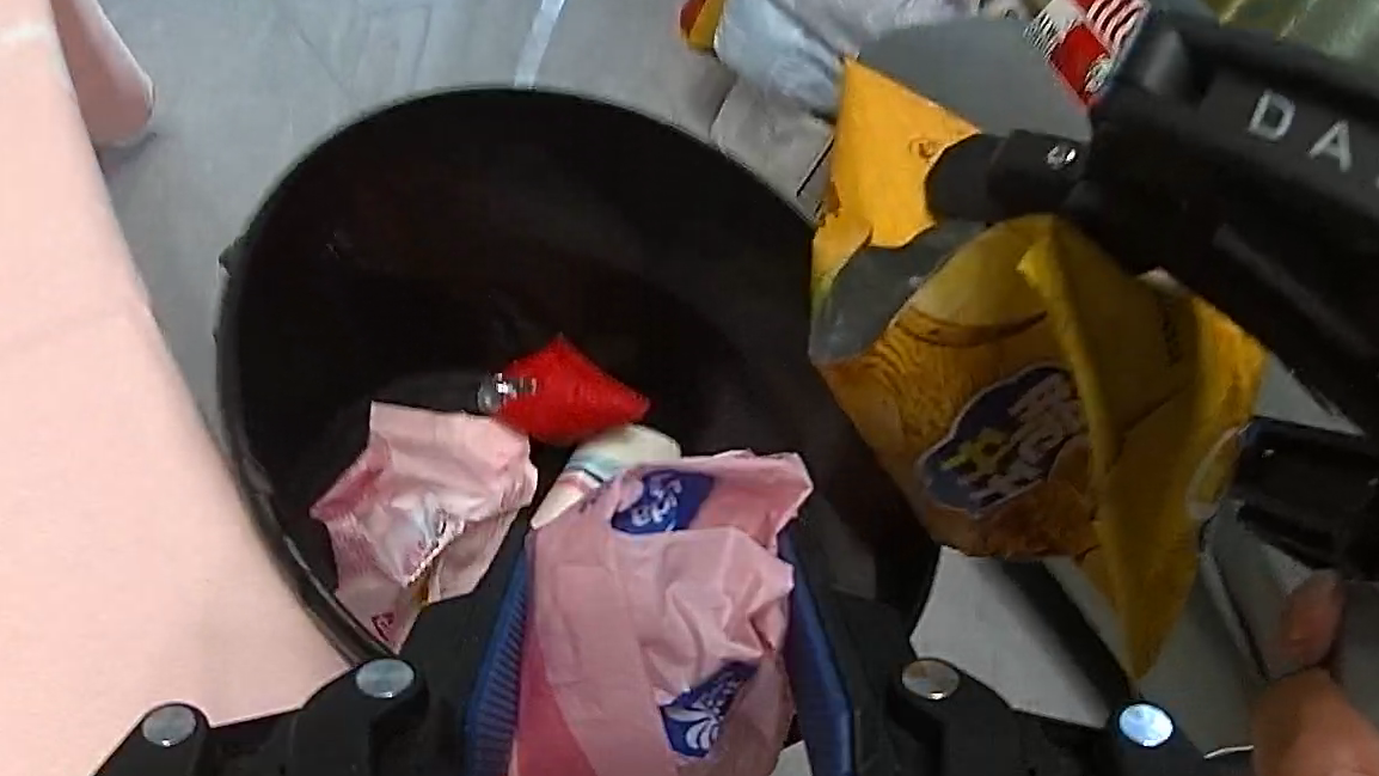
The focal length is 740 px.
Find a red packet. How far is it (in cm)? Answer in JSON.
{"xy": [574, 391], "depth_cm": 32.9}
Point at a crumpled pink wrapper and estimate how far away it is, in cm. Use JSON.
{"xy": [669, 606], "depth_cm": 10.0}
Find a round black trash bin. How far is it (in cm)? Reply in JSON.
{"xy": [394, 176], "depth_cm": 22.8}
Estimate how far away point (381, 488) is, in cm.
27.9
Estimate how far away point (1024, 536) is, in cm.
12.6
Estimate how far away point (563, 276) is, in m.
0.318
